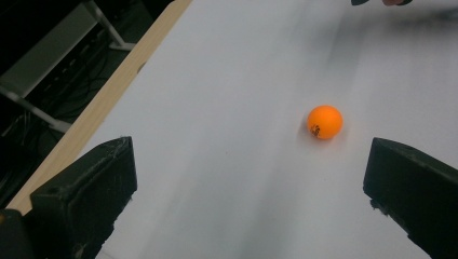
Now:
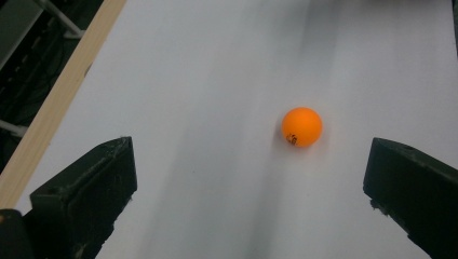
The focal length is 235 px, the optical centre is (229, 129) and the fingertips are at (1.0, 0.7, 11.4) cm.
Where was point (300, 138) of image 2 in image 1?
[323, 129]
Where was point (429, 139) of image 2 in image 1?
[436, 140]
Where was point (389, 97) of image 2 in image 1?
[403, 103]
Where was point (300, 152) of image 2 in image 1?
[321, 144]
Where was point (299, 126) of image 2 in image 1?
[323, 118]
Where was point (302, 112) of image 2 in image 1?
[326, 109]
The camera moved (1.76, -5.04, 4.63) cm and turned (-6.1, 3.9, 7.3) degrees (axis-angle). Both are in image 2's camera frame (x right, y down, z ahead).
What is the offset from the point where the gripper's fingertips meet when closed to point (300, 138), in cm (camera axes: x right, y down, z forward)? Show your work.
Match in image 1: (323, 129)
Lens distortion: small
Without the rotation = (323, 129) rotated by (6.1, -3.9, -7.3) degrees = (303, 93)
Shift in y = 93 - 138 = -45 px
Pixels from centre = 93 - 129 = -36 px
Depth = (focal length · move down - pixels from centre · move ahead) / shift = (235 · (-5.04) - (-36) · 4.63) / (-45) = (-1184.4 - (-166.68)) / (-45) = -1017.72 / (-45) = 22.6 cm
Right of the camera = (x - centre x) · depth / focal length = (300 - 229) · 22.6 / 235 = 6.8 cm
Down from the camera = (y - centre y) · depth / focal length = (138 - 129) · 22.6 / 235 = 0.9 cm
From the fingertips = (right, down, depth) - fingertips = (6.8, 0.9, 22.6) - (1.0, 0.7, 11.4) = (5.8, 0.2, 11.2) cm
Between the fingers? no
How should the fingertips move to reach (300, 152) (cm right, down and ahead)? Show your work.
Match in image 1: (321, 144)
Lens distortion: small
Without the rotation = (321, 144) rotated by (6.1, -3.9, -7.3) degrees = (303, 108)
Shift in y = 108 - 152 = -44 px
Pixels from centre = 108 - 129 = -21 px
Depth = (focal length · move down - pixels from centre · move ahead) / shift = (235 · (-5.04) - (-21) · 4.63) / (-44) = (-1184.4 - (-97.23)) / (-44) = -1087.17 / (-44) = 24.7 cm
Right of the camera = (x - centre x) · depth / focal length = (300 - 229) · 24.7 / 235 = 7.5 cm
Down from the camera = (y - centre y) · depth / focal length = (152 - 129) · 24.7 / 235 = 2.4 cm
From the fingertips = (right, down, depth) - fingertips = (7.5, 2.4, 24.7) - (1.0, 0.7, 11.4) = (6.5, 1.7, 13.3) cm
Between the fingers? no
